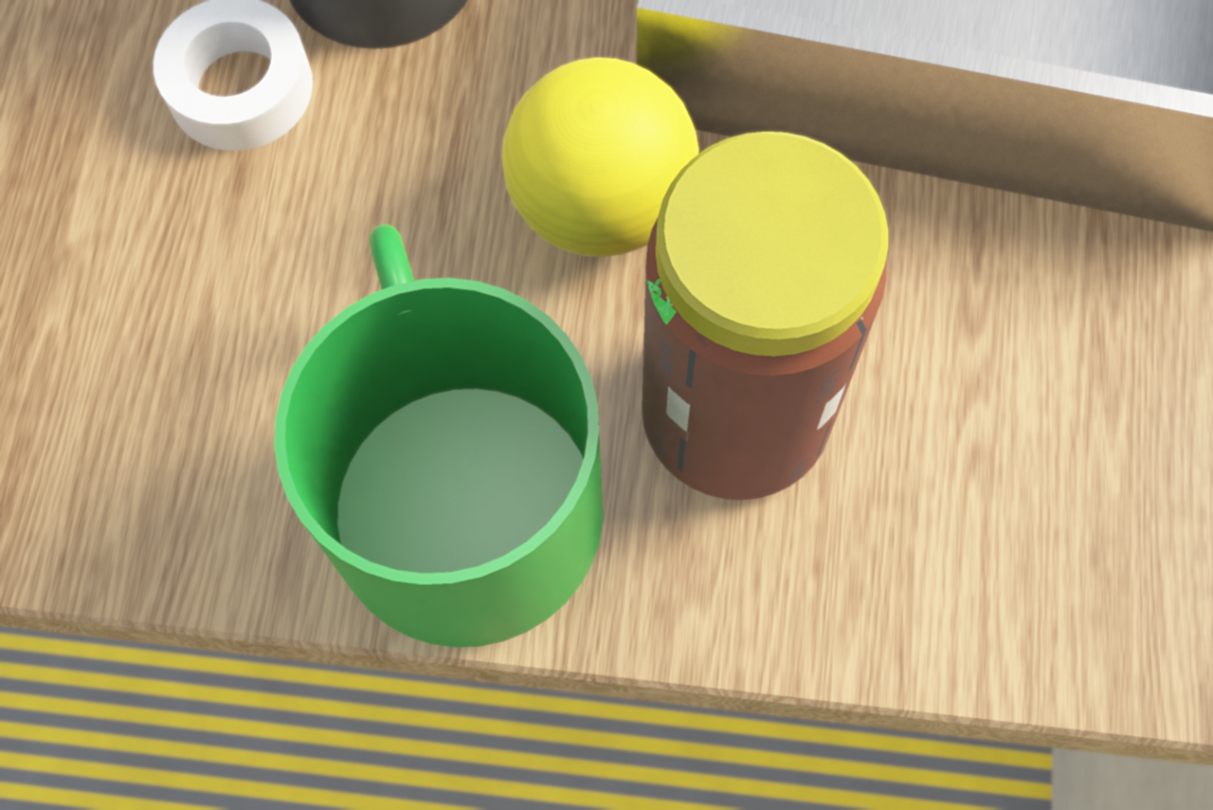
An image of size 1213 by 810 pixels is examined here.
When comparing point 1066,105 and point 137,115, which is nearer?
point 1066,105

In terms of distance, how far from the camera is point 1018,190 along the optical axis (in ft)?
1.768

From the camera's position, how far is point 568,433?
1.661ft

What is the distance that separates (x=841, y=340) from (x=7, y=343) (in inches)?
11.92

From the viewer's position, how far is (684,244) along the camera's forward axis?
0.382m

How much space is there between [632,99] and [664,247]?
11.5 cm

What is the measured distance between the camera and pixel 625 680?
48.2cm

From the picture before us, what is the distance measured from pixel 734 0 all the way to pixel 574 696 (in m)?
0.901

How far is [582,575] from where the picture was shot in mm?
486

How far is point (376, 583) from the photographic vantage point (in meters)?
0.418

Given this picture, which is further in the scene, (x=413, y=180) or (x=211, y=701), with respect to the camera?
(x=211, y=701)

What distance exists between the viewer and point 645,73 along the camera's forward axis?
496 mm

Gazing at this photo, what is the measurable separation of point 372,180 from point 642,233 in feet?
0.367

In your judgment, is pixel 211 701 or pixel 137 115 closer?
pixel 137 115

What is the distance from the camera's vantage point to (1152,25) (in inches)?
22.12

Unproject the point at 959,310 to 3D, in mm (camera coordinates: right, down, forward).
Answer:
(124, -33, 525)

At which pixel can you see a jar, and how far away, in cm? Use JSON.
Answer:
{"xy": [757, 310], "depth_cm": 37.6}

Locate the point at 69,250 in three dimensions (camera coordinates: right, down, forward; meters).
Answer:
(-0.193, -0.055, 0.538)
